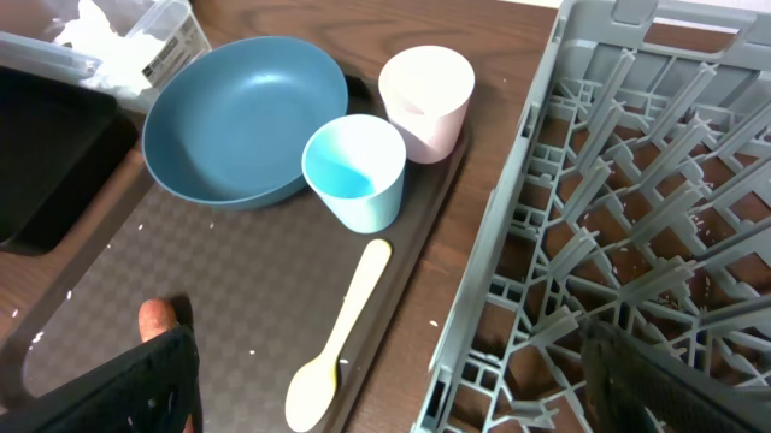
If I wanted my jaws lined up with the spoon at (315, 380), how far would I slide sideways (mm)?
Roughly 51 mm left.

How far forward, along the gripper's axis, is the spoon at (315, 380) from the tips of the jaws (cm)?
The spoon at (315, 380): 14.3 cm.

